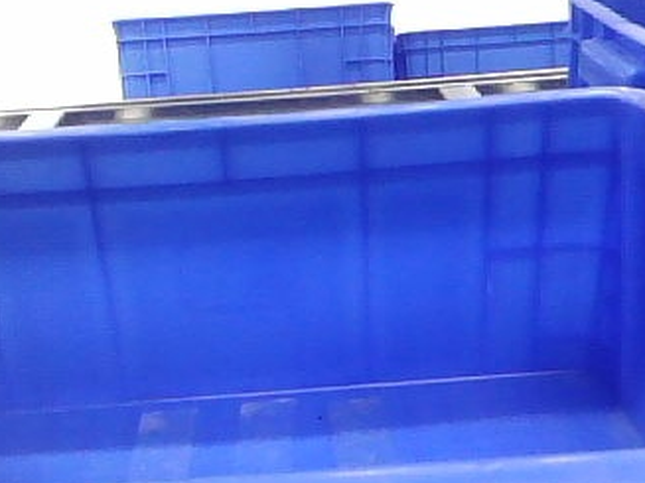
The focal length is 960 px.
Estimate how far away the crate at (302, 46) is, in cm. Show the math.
Real size ~ 39.3 cm
Edge pixels: (119, 60), (390, 41)
Size in pixels = sqrt((390 - 119)**2 + (60 - 41)**2) = 272 px
Distance from the camera = focal length * real size / size in pixels = 960 * 39.3 / 272 = 138.7 cm
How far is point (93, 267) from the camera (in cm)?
50.2
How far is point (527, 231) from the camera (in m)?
0.504
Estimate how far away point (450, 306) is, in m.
0.522
